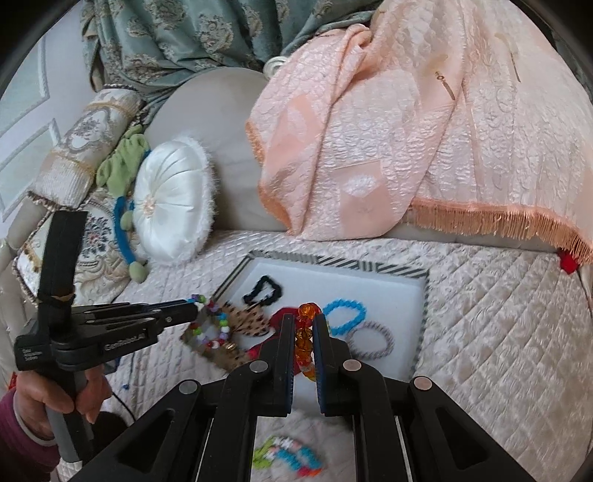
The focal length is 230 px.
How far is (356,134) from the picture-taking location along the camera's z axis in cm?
33.4

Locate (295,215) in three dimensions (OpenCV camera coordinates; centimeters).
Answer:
(-0.6, -10.0, 47.6)

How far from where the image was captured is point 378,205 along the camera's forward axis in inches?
14.18

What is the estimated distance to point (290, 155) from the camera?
0.39 m

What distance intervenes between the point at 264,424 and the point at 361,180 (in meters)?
0.39

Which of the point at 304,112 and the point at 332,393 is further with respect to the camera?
the point at 304,112

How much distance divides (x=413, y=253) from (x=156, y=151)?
0.70 m

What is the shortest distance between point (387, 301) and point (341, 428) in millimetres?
184

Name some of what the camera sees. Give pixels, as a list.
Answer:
- amber bead bracelet (305, 334)
- multicolour bracelet (289, 456)

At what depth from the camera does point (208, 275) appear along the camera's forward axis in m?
0.51

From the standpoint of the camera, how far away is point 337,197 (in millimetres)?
407

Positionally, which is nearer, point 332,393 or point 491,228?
point 332,393

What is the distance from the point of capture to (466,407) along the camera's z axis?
16.1 centimetres

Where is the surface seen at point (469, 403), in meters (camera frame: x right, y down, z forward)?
(0.189, 0.155, 0.163)

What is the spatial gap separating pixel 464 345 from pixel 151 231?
73.9cm

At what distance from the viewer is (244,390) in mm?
62

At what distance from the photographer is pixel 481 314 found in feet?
0.77

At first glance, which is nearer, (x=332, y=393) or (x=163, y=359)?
(x=332, y=393)
